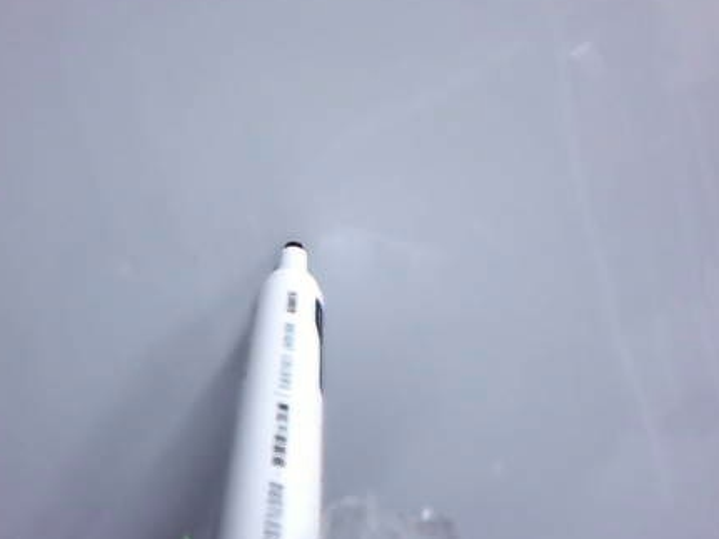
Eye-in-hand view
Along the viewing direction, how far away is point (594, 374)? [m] about 0.175 m
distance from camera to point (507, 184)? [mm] about 173 mm
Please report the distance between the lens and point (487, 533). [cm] about 17.7 cm
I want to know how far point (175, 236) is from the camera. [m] about 0.170 m
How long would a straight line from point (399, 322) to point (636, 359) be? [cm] about 5.5 cm
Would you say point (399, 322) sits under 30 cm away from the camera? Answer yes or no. yes
